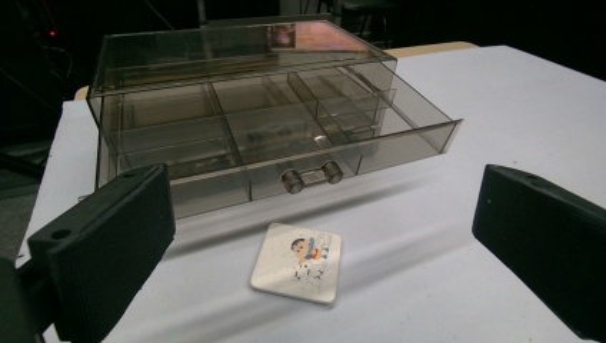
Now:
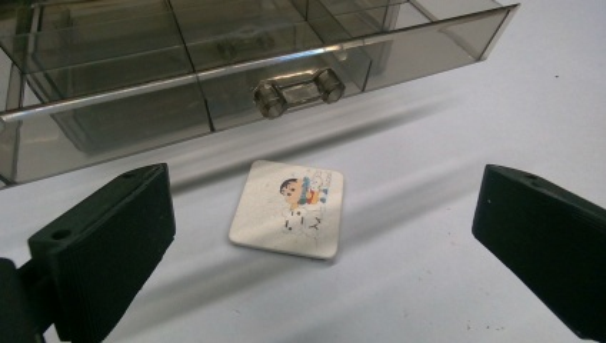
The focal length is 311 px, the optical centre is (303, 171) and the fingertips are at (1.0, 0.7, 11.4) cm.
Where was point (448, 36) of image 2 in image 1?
[419, 135]
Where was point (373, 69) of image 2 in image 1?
[364, 159]
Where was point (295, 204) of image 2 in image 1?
[303, 259]
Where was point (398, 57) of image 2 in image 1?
[382, 150]
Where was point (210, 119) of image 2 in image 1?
[251, 192]
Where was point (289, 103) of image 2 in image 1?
[306, 184]
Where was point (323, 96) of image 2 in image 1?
[328, 179]
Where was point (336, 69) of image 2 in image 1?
[337, 160]
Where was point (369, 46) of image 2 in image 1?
[361, 146]
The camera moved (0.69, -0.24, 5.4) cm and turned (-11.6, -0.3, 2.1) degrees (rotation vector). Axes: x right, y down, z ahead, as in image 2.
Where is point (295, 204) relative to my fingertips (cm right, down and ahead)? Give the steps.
Same point in image 1: (303, 259)
Lens distortion: small, but the point shifts too little to triangulate reliably
Estimated depth ~ 17.9 cm
Right of the camera = (x - centre x) * depth / focal length = (295 - 303) * 17.9 / 311 = -0.5 cm
Down from the camera = (y - centre y) * depth / focal length = (204 - 171) * 17.9 / 311 = 1.9 cm
Offset = (right, down, depth) - fingertips = (-0.5, 1.9, 17.9) - (1.0, 0.7, 11.4) = (-1.5, 1.2, 6.5) cm
Between the fingers? no
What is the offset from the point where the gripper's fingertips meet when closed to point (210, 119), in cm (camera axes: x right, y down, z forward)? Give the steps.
Same point in image 1: (251, 192)
Lens distortion: small
Corrected for the turn = (251, 192) rotated by (11.6, 0.3, -2.1) degrees = (252, 131)
Shift in x = 252 - 210 = 42 px
Pixels from centre = 252 - 303 = -51 px
Depth = (focal length * move right - pixels from centre * move ahead) / shift = (311 * 0.69 - (-51) * 5.4) / 42 = (214.59 - (-275.4)) / 42 = 489.99 / 42 = 11.7 cm
Right of the camera = (x - centre x) * depth / focal length = (210 - 303) * 11.7 / 311 = -3.5 cm
Down from the camera = (y - centre y) * depth / focal length = (119 - 171) * 11.7 / 311 = -2.0 cm
Offset = (right, down, depth) - fingertips = (-3.5, -2.0, 11.7) - (1.0, 0.7, 11.4) = (-4.5, -2.7, 0.3) cm
Between the fingers? no
